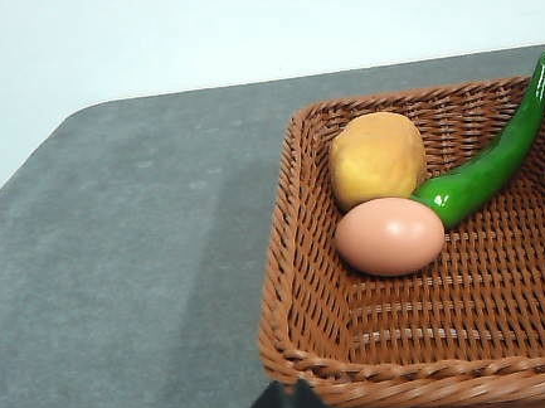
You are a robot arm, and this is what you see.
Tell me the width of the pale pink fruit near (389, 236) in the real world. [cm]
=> about 5.9 cm
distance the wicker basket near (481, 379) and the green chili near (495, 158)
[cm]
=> about 21.5 cm
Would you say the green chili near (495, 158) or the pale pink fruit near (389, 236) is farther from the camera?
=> the green chili
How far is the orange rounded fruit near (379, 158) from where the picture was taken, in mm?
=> about 343 mm
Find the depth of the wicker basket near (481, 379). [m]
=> about 0.191 m
